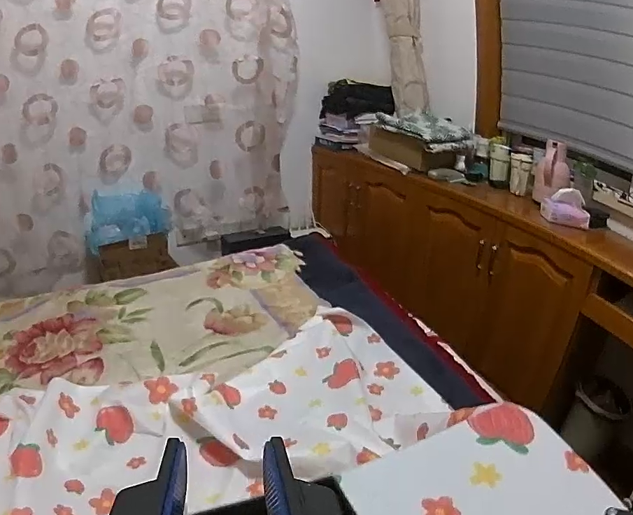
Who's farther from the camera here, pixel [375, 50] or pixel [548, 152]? Pixel [375, 50]
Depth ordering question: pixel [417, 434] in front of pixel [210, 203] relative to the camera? Yes
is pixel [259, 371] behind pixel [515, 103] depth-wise No
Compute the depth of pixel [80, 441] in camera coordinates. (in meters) 0.61 metres
